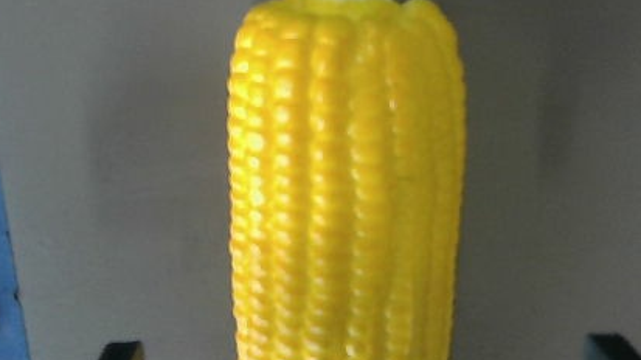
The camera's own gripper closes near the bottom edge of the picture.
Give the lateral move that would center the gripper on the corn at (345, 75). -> 4 millimeters to the left
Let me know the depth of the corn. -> About 139 millimeters
